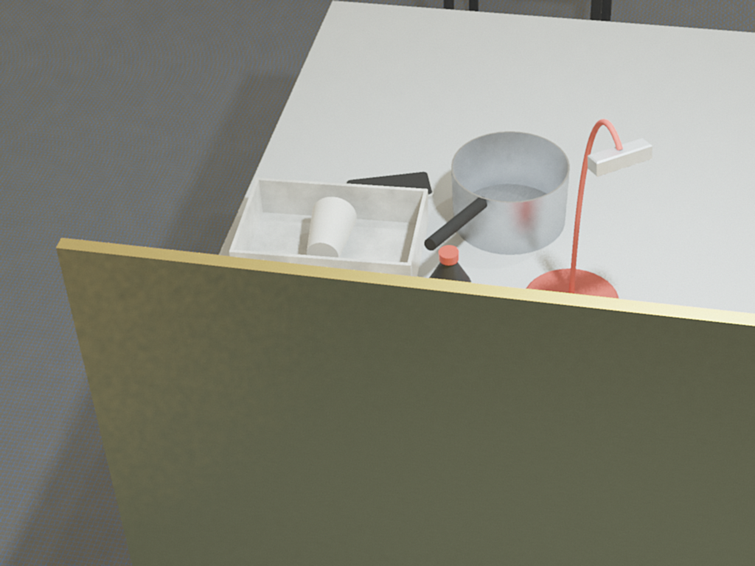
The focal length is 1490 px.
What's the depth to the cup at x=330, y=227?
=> around 2.5 m
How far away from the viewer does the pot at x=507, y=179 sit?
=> around 2.6 m
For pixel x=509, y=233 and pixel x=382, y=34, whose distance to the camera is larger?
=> pixel x=382, y=34
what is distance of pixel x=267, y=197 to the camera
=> around 2.6 m
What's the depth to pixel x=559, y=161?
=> around 2.6 m
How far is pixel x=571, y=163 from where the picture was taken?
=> around 2.7 m
